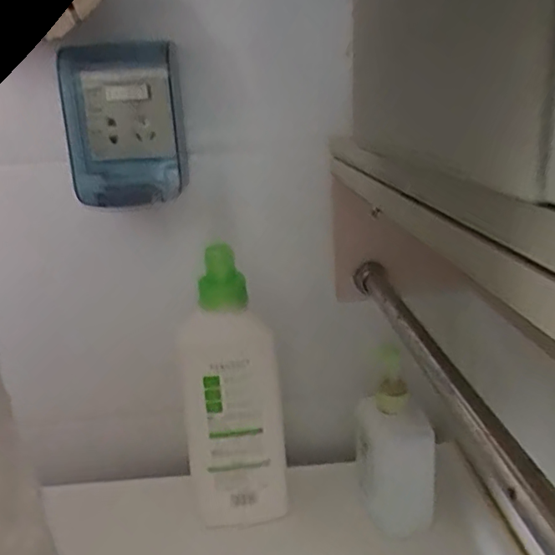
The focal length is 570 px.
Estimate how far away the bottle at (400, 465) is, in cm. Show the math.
Edges: (396, 396), (396, 537)
Real size: about 13.9 cm
Size in pixels = 537 - 396 = 141 px
Depth = focal length * real size / size in pixels = 570 * 13.9 / 141 = 56.2 cm
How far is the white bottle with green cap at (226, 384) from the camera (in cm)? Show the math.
Edges: (216, 242), (245, 524)
Real size: about 27.2 cm
Size in pixels = sqrt((245 - 216)^2 + (524 - 242)^2) = 283 px
Depth = focal length * real size / size in pixels = 570 * 27.2 / 283 = 54.8 cm
